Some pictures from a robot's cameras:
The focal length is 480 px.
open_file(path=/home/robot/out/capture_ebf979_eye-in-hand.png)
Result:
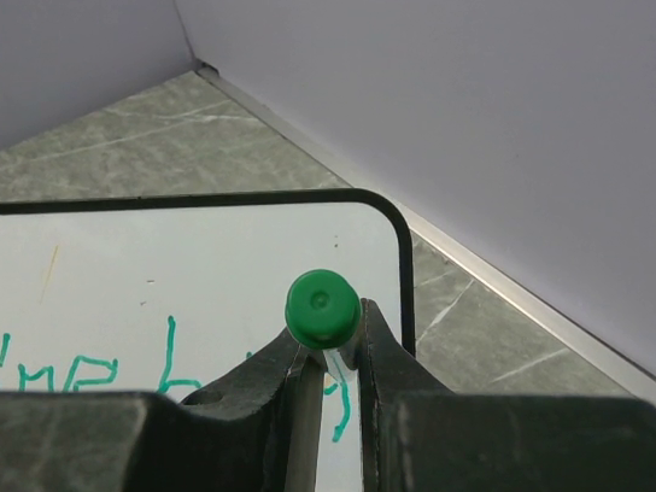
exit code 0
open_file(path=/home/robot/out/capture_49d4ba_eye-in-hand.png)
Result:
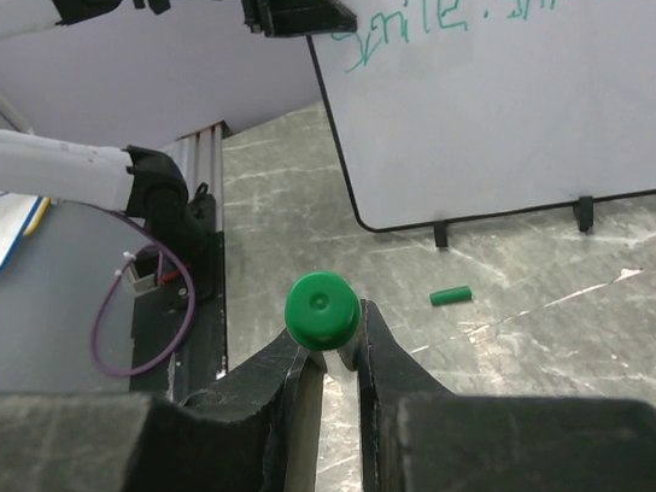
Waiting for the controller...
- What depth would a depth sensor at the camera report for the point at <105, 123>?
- 83.7 cm.
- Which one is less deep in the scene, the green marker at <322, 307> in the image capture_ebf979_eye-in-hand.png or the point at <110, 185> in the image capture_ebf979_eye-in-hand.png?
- The green marker at <322, 307> in the image capture_ebf979_eye-in-hand.png.
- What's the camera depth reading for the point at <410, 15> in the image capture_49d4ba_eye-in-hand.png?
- 44.0 cm.
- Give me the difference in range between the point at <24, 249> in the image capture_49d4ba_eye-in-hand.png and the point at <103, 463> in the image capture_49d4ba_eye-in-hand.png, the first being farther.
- 78.2 cm.
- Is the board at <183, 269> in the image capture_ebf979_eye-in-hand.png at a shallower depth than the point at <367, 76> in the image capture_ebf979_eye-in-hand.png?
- Yes.
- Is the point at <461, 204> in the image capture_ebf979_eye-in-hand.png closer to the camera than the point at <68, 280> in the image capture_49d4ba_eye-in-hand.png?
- Yes.
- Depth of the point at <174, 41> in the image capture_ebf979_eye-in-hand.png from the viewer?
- 72.3 cm.
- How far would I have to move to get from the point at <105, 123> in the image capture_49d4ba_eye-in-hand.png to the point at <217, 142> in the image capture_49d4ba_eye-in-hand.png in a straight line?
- 19.4 cm.
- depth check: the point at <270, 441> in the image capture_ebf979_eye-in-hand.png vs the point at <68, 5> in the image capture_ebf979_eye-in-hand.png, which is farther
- The point at <68, 5> in the image capture_ebf979_eye-in-hand.png.
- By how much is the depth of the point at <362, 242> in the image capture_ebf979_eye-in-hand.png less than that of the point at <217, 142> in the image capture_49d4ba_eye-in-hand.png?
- 62.7 cm.
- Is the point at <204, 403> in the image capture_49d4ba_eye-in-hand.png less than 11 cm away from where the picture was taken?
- Yes.
